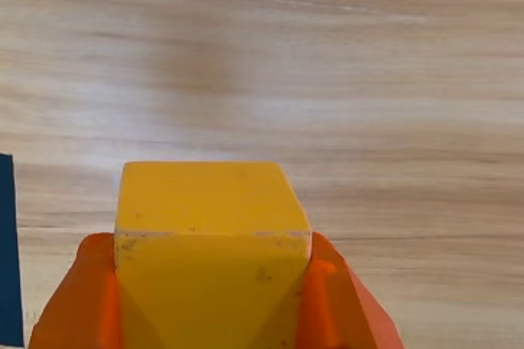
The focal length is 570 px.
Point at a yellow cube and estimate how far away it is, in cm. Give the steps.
Position in the image: (212, 237)
Opposite edges: (117, 270), (303, 270)
Apparent size = 303 - 117 = 186 px
True size ≈ 4.1 cm
Depth = focal length * true size / apparent size = 570 * 4.1 / 186 = 12.6 cm
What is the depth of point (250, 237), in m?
0.122
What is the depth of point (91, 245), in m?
0.137
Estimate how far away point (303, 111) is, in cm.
24.0
